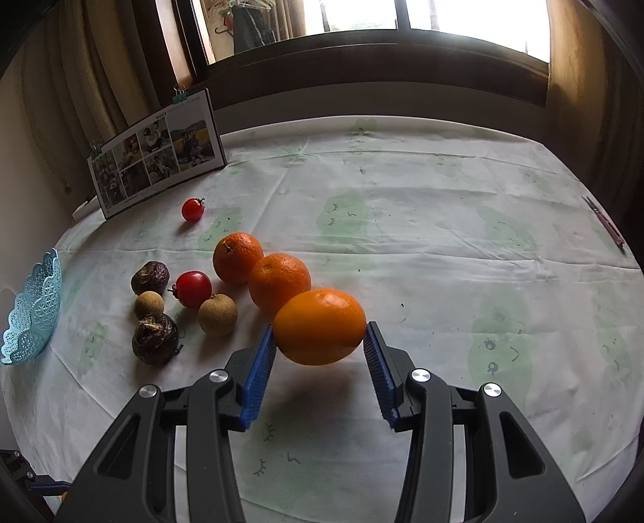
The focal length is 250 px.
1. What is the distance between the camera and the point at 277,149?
356 mm
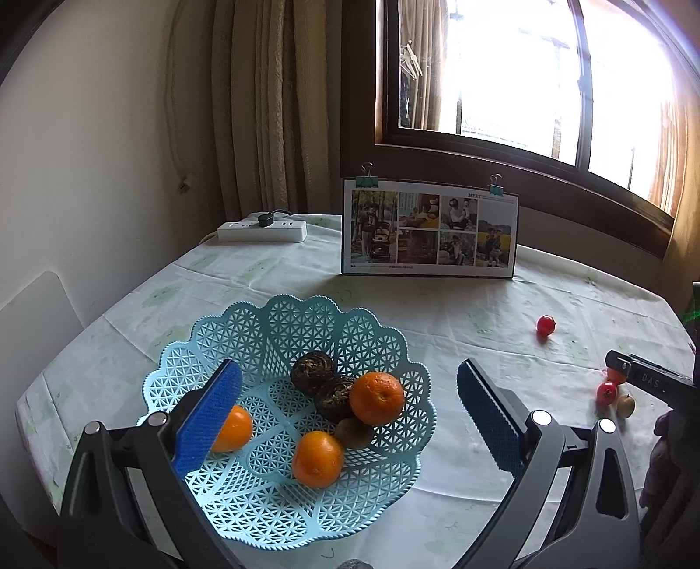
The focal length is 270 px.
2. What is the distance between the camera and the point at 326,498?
136 mm
